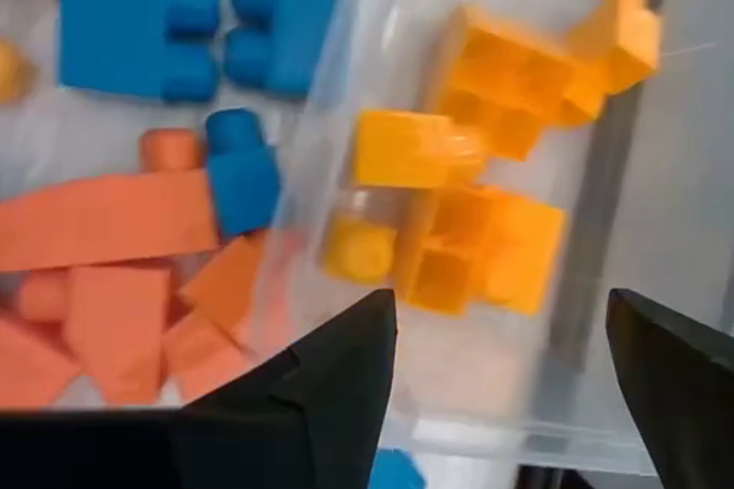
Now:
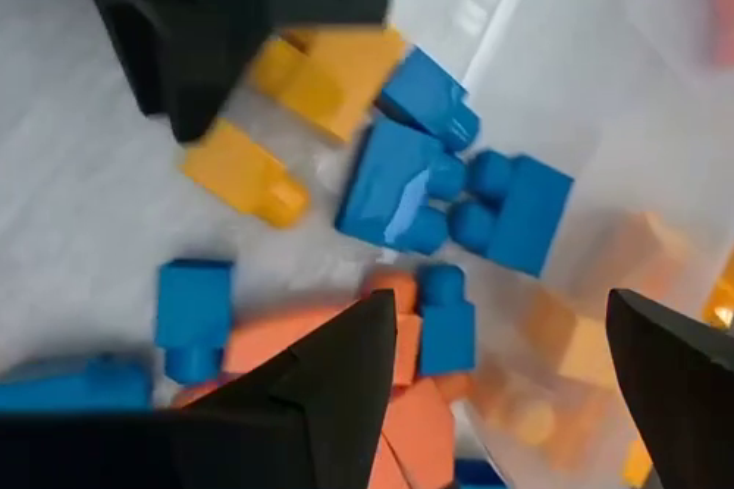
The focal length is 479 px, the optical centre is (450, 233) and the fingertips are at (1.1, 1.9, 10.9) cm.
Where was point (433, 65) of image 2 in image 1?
out of view
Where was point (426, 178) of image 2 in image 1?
[164, 10]
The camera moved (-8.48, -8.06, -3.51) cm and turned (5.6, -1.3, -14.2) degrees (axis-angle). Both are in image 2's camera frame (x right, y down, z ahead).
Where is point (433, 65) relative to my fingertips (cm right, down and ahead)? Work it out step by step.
Same point in image 1: out of view, so can't triangulate
Depth ≈ 25.2 cm
Right of the camera = (x − centre x) × depth / focal length = (433 − 450) × 25.2 / 479 = -0.9 cm
Down from the camera = (y − centre y) × depth / focal length = (65 − 233) × 25.2 / 479 = -8.8 cm
From the fingertips = (right, down, depth) − fingertips = (-0.9, -8.8, 25.2) − (1.1, 1.9, 10.9) = (-2.0, -10.7, 14.3) cm
Would the fingertips close on that exact spot? no
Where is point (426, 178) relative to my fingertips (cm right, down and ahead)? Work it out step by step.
Same point in image 1: (164, 10)
Lens distortion: small
Corrected for the turn = (164, 10) rotated by (-5.6, 1.3, 14.2) degrees = (245, 9)
Parallax in x = 245 − 426 = -181 px
Pixels from centre = 245 − 450 = -205 px
Depth = (focal length × move right − pixels from centre × move ahead) / parallax = (479 × (-8.48) − (-205) × (-3.51)) / (-181) = (-4061.92 − 719.55) / (-181) = -4781.47 / (-181) = 26.4 cm
Right of the camera = (x − centre x) × depth / focal length = (426 − 450) × 26.4 / 479 = -1.3 cm
Down from the camera = (y − centre y) × depth / focal length = (178 − 233) × 26.4 / 479 = -3.0 cm
From the fingertips = (right, down, depth) − fingertips = (-1.3, -3.0, 26.4) − (1.1, 1.9, 10.9) = (-2.4, -4.9, 15.5) cm
Would the fingertips close on that exact spot? no
